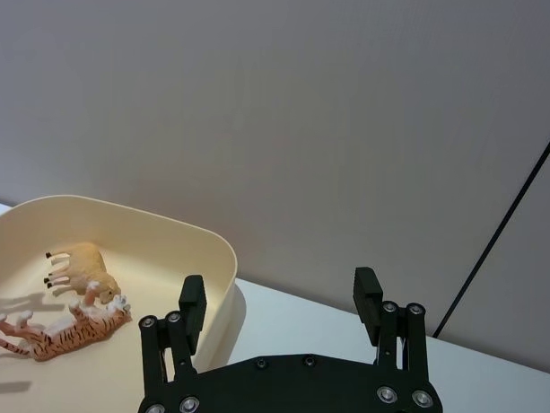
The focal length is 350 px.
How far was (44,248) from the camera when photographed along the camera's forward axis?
1.257 feet

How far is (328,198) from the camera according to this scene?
31.4 centimetres

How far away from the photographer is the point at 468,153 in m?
0.253

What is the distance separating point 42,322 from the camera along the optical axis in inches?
13.24

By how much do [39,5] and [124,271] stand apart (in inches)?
10.20

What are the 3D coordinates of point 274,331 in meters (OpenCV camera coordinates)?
(-0.001, 0.127, 0.357)

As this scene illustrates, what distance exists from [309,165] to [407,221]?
97 mm

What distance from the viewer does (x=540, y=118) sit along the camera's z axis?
225 mm

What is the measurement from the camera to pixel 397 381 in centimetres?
10.8

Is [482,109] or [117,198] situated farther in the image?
[117,198]

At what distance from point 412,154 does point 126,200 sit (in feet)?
0.992

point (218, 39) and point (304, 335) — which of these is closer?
point (218, 39)

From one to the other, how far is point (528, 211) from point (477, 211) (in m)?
0.033

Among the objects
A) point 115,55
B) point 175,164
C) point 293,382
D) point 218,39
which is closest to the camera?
point 293,382

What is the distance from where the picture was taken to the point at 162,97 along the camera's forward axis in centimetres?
30.1

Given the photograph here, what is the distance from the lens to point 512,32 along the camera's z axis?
208 millimetres

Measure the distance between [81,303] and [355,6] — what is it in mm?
352

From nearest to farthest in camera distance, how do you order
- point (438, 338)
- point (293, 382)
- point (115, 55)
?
point (293, 382) < point (115, 55) < point (438, 338)

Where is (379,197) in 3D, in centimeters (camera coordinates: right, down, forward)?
(8.8, -0.8, 29.7)

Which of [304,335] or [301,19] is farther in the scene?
[304,335]

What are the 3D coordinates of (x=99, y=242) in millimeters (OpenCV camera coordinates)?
(-198, 41, 392)

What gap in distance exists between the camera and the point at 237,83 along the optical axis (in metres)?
0.273

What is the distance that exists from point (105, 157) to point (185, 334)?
0.286 meters
